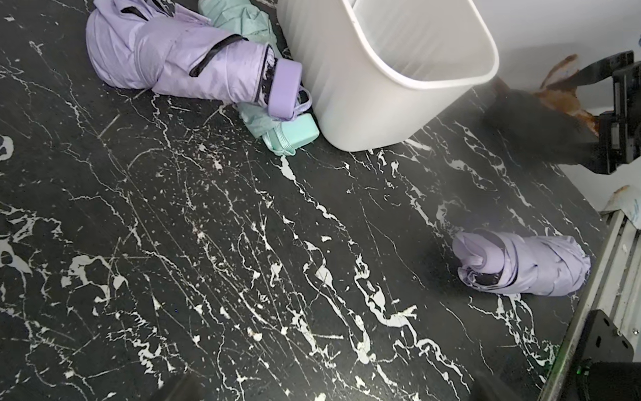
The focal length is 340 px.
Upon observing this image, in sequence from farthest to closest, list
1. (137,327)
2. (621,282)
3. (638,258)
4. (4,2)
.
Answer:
(638,258)
(621,282)
(4,2)
(137,327)

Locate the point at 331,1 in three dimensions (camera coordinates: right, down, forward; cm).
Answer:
(1.0, -15.3, 28.0)

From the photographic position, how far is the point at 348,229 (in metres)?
0.355

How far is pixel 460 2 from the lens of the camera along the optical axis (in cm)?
34.5

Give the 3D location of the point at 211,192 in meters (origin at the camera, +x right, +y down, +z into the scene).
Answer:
(-0.100, -0.007, 0.320)

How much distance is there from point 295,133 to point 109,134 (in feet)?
0.538

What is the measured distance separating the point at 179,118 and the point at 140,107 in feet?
0.111

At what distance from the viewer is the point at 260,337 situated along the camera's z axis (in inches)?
11.44

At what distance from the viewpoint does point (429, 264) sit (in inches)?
14.77

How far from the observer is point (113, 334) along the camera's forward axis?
258 millimetres

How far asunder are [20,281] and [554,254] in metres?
0.490

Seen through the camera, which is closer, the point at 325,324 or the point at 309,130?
the point at 325,324

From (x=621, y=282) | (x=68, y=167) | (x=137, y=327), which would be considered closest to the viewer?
(x=137, y=327)

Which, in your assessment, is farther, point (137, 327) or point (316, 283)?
point (316, 283)

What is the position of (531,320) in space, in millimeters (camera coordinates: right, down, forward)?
(254, 135, 399)

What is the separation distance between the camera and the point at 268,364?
286 millimetres

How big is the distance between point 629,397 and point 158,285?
1.513ft

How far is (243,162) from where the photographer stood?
1.123 feet

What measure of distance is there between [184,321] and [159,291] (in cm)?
3.0

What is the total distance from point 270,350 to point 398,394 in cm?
12.6

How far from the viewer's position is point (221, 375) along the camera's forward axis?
27.2cm

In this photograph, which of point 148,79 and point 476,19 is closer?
point 148,79

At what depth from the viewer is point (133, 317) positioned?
266 mm
